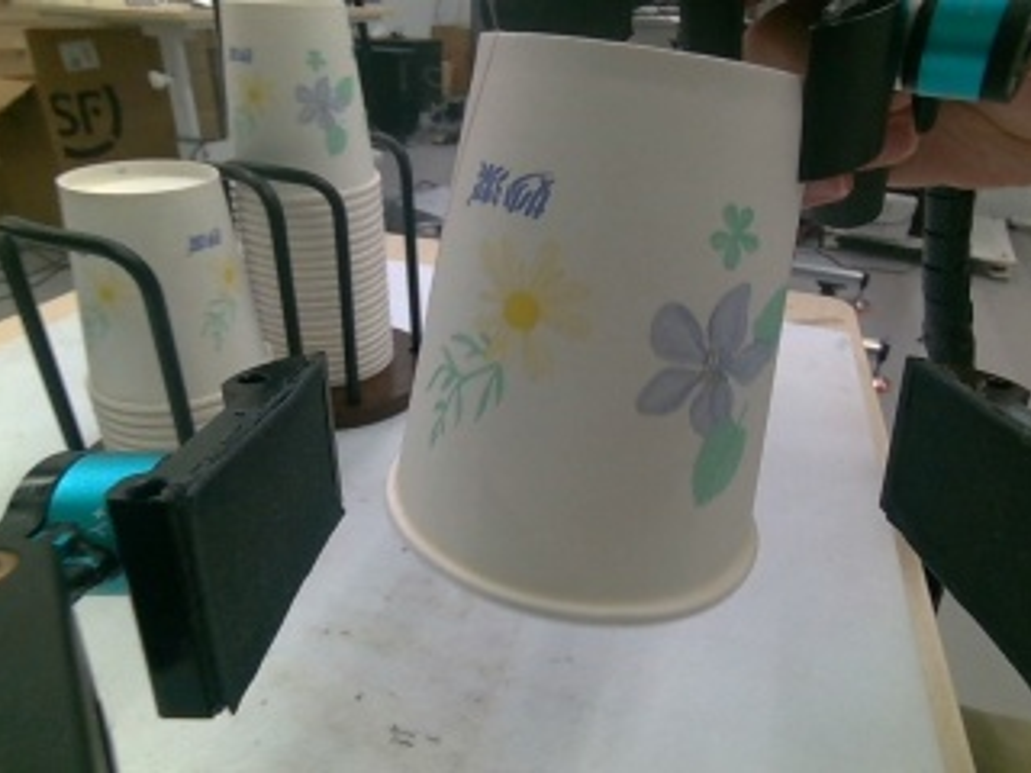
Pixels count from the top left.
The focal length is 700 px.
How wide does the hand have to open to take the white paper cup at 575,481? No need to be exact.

2 inches

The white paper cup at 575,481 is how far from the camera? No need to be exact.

4 inches

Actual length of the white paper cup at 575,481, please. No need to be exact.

3 inches

